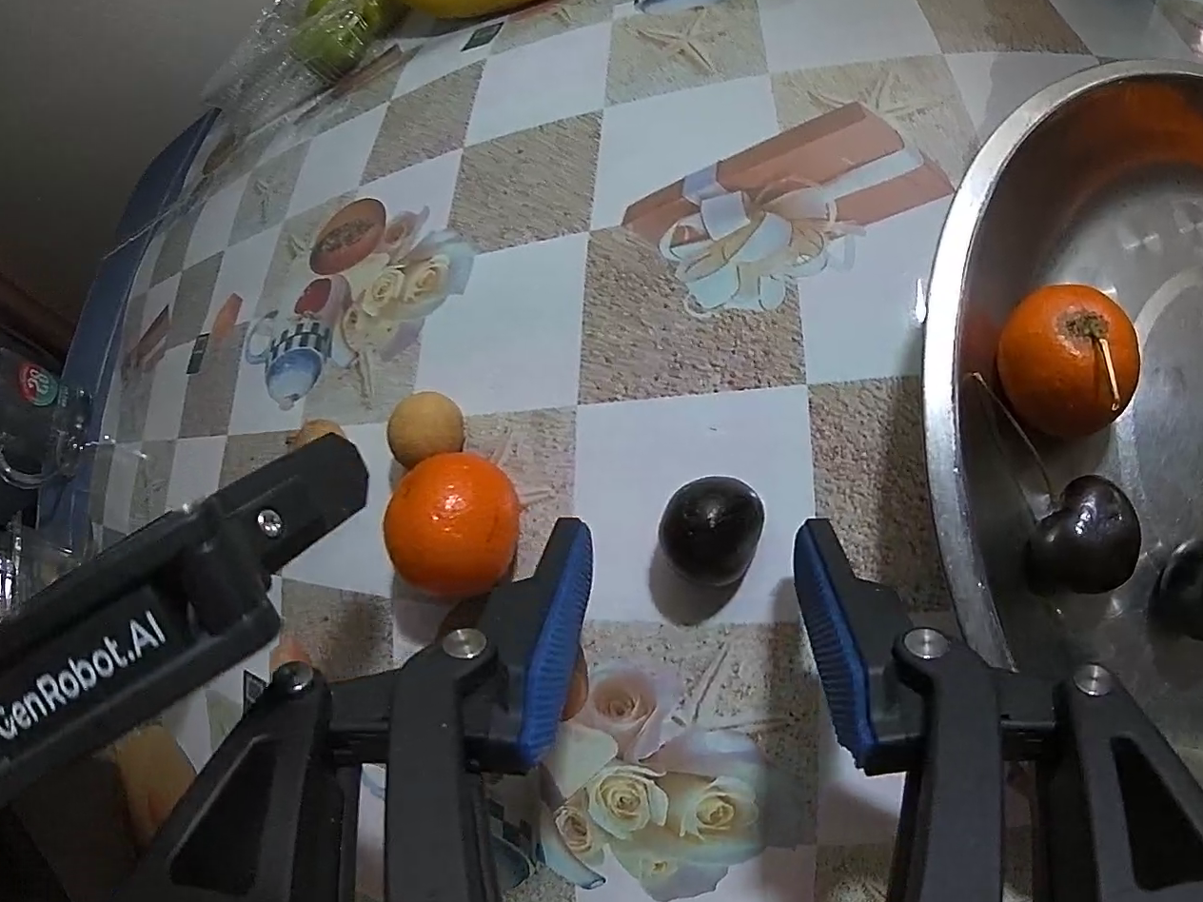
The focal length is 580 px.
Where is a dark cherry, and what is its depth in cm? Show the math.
Position in the image: (714, 519)
Edge pixels: (693, 580), (727, 477)
Size in the image = √((727 - 693)² + (580 - 477)²) = 108 px
Actual size ≈ 2.5 cm
Depth = focal length · actual size / size in the image = 580 · 2.5 / 108 = 13.4 cm
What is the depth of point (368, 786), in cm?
14.3
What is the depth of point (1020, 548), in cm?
11.6
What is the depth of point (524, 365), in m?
0.181
